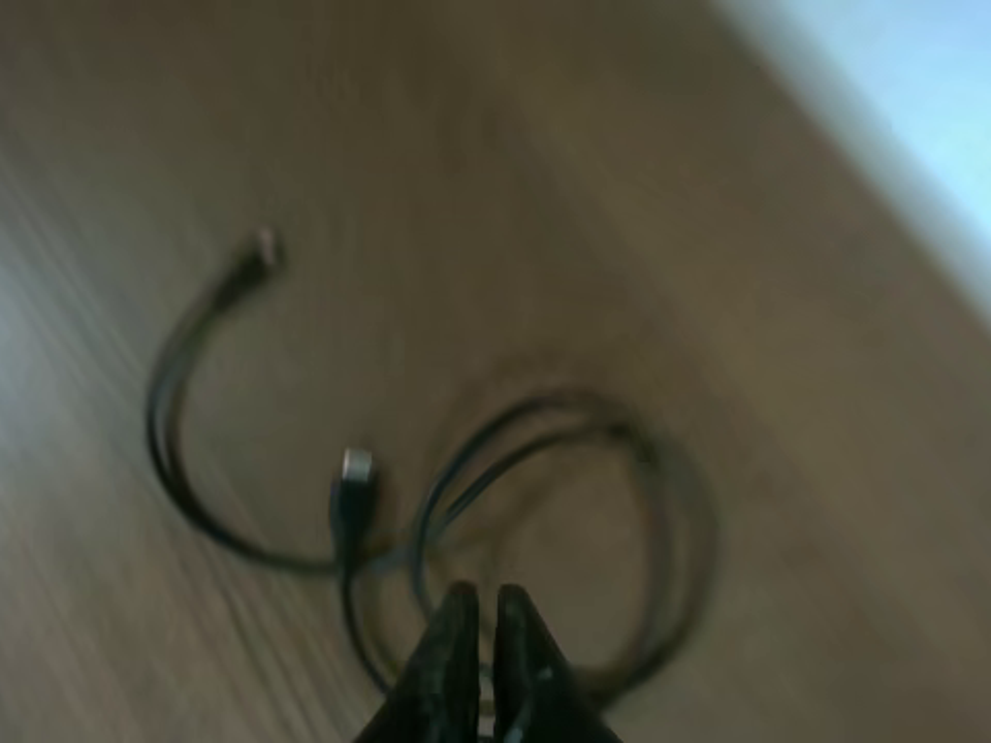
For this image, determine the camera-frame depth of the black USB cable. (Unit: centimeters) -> 34.2 cm
